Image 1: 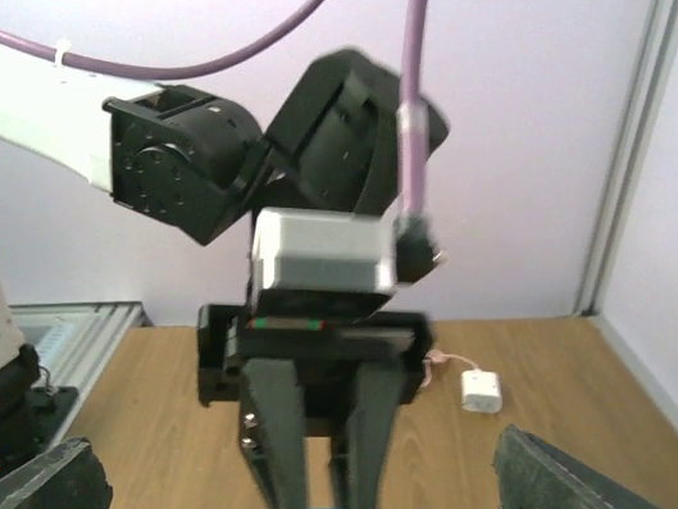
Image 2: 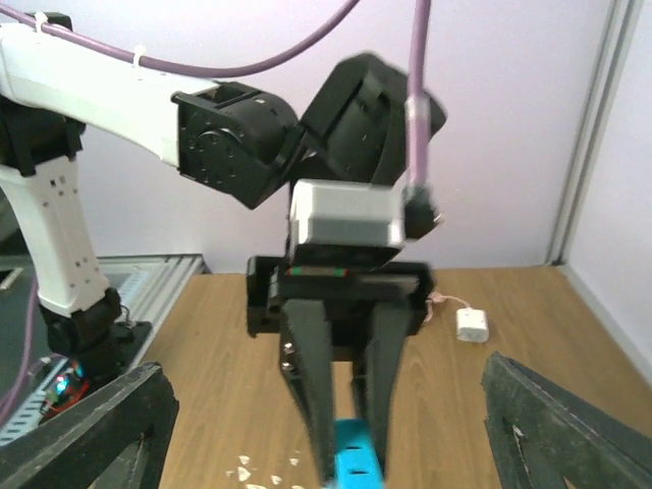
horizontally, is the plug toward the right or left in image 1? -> Right.
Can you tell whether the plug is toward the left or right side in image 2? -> Right.
